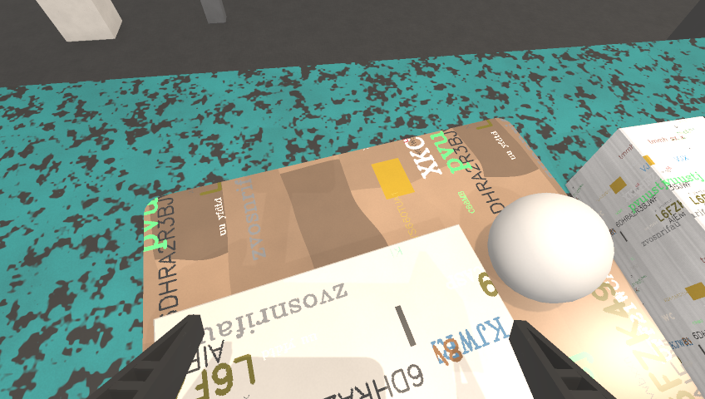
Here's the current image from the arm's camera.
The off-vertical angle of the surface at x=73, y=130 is 90 deg.
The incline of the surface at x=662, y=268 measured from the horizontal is 90 deg.
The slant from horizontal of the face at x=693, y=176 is 0 deg.
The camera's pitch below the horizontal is 57 deg.
